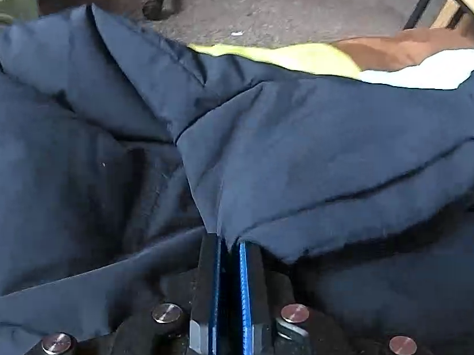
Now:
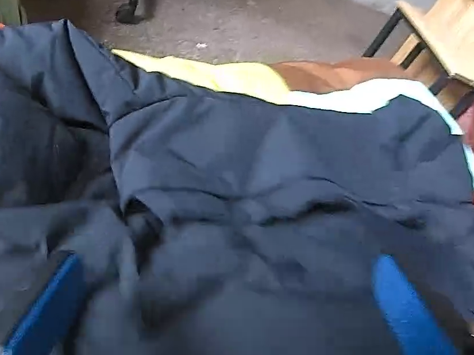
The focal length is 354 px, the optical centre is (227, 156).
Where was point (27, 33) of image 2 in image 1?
[39, 27]
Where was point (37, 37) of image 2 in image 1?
[53, 31]
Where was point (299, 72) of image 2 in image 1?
[364, 48]
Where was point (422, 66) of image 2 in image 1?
[462, 34]
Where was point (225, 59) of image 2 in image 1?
[266, 45]
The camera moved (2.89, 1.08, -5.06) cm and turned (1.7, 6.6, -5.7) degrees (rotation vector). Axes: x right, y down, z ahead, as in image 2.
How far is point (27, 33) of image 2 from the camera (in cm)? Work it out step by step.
In image 1: (39, 27)
Lens distortion: too large to triangulate
Depth ≈ 20.0 cm
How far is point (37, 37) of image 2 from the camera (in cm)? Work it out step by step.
In image 1: (53, 31)
Lens distortion: too large to triangulate
Depth ≈ 20.1 cm
